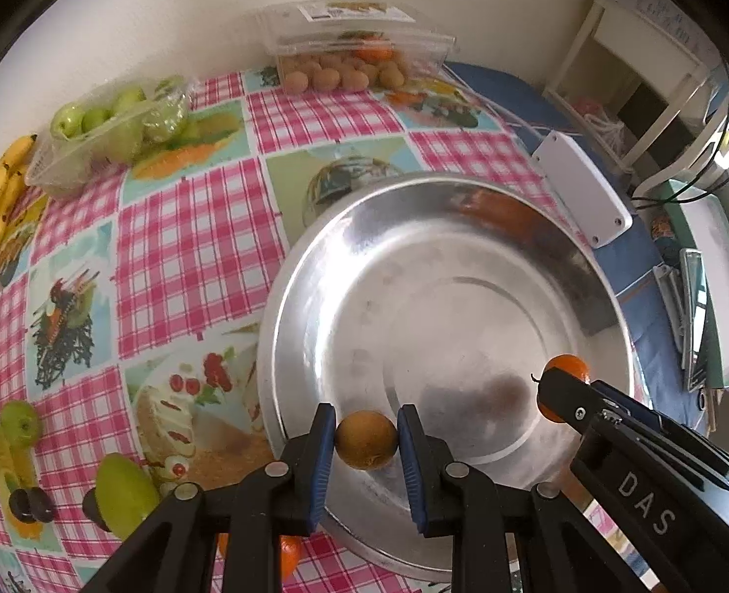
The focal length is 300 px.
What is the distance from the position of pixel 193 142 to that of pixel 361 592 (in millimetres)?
346

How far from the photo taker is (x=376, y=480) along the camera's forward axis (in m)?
0.131

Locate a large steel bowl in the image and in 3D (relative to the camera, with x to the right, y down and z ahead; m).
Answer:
[456, 231], at (0.060, -0.044, 0.192)

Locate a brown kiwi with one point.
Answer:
(366, 440)

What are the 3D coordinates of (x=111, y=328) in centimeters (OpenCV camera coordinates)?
(-16.3, 1.4, 14.3)

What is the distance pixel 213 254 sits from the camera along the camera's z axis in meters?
0.170

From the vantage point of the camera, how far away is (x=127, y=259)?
0.529ft

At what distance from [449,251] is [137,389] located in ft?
0.690

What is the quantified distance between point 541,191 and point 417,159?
123 millimetres

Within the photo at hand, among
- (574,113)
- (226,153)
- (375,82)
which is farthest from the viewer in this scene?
(574,113)

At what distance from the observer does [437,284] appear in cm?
18.1

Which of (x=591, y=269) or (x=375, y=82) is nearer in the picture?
(x=591, y=269)

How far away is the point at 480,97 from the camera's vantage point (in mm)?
271

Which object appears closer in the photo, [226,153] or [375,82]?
[226,153]

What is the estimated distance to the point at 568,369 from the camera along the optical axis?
127 millimetres

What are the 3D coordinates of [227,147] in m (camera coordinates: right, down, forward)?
(-0.108, -0.123, 0.205)

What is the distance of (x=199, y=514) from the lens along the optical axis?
0.162 ft

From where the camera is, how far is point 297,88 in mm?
242

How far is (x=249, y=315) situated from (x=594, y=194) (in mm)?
294
